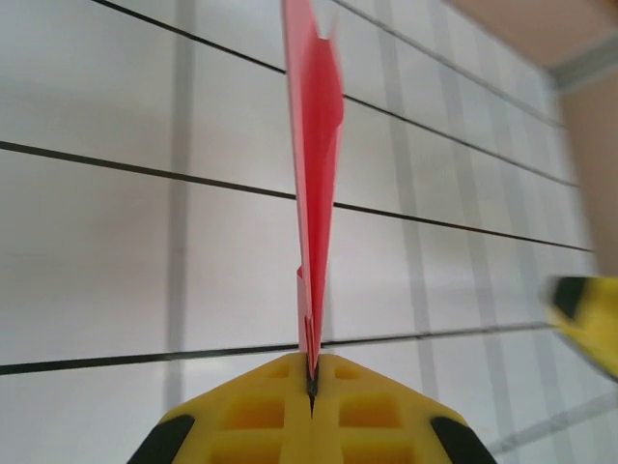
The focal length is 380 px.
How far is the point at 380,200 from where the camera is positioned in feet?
1.04

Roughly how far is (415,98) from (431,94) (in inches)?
1.24

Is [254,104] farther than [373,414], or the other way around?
[254,104]

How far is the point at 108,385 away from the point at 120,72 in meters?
0.17

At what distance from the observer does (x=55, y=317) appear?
172 millimetres

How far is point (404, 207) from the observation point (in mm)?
334

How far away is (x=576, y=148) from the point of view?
2.085 ft

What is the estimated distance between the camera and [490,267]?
1.292 ft

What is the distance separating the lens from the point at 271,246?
247mm

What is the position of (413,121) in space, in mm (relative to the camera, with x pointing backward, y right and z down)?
(-374, 105, -111)

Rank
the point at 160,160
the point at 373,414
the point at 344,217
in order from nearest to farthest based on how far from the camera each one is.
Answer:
1. the point at 373,414
2. the point at 160,160
3. the point at 344,217

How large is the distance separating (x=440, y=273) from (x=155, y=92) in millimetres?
269

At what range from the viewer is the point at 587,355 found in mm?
206

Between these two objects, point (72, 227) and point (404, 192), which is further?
point (404, 192)

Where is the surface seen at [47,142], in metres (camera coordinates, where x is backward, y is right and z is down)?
(-0.186, -0.128, -0.045)

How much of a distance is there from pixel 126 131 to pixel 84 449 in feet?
0.52

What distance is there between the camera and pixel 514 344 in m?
0.39

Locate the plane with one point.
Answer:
(316,164)
